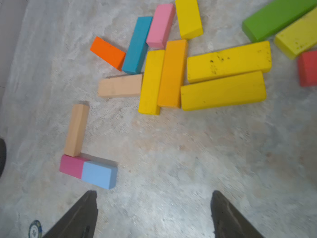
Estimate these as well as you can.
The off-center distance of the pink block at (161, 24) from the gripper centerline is 1.2 cm right.
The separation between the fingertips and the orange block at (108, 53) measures 25.0 cm.
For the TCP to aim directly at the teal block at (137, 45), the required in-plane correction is 2.6 cm left and 6.4 cm up.
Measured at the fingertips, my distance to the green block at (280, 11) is 22.1 cm.
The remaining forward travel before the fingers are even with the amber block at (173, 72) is 14.9 cm.
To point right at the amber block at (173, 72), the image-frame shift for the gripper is up.
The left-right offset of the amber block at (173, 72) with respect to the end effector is 2.8 cm right.
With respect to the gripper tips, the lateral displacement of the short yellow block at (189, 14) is 5.2 cm right.
